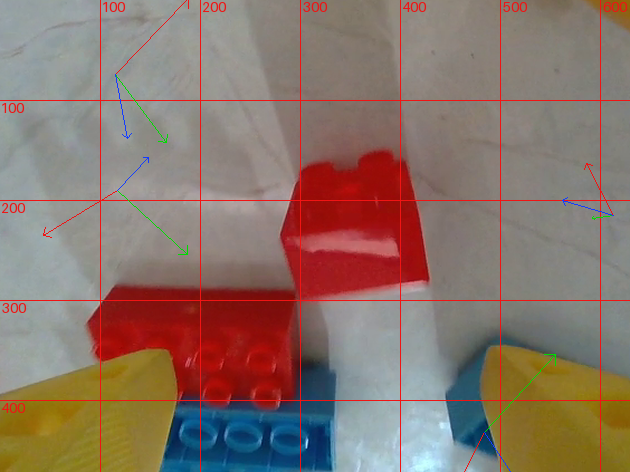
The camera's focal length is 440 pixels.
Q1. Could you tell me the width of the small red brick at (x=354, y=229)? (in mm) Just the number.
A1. 31

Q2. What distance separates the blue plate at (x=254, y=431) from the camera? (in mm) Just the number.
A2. 145

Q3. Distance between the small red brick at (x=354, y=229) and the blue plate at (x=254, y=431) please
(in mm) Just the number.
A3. 91

